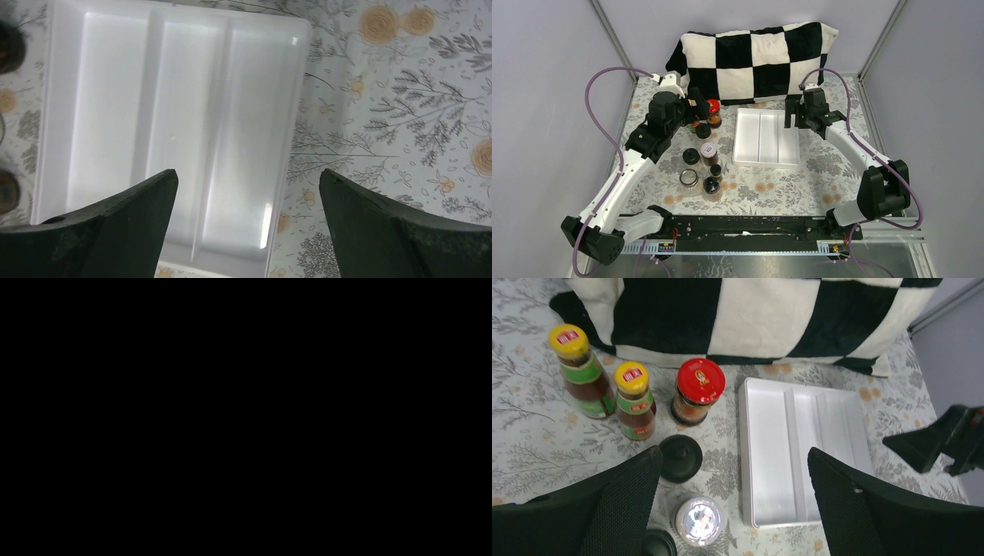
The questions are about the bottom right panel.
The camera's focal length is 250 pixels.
Q: To grasp the shiny lid seen at column 699, row 520, what opening width is needed?
A: 6cm
Q: Measure the straight-line distance from the shiny lid seen at column 699, row 520 to the red-lidded jar seen at column 698, row 391.
A: 17cm
